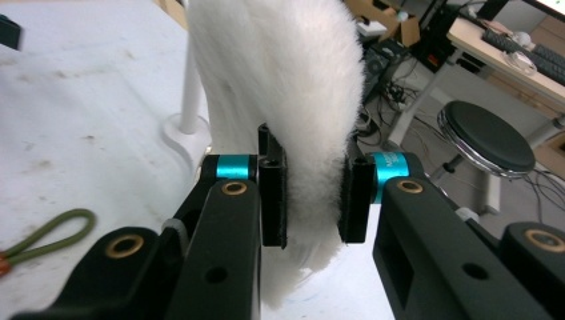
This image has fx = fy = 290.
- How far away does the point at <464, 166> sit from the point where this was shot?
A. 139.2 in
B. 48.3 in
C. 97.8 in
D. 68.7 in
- D
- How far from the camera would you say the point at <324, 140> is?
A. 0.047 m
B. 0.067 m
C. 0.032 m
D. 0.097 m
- D
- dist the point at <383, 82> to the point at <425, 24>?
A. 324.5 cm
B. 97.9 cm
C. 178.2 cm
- B
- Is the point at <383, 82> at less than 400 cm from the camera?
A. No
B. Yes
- B
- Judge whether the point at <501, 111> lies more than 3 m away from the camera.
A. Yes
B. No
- B
